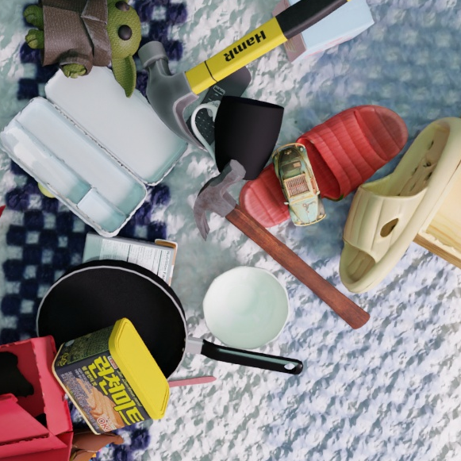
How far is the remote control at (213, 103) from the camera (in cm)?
100.1
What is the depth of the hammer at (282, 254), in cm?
99.6
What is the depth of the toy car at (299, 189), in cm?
95.0
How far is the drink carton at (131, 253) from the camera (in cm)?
100.3
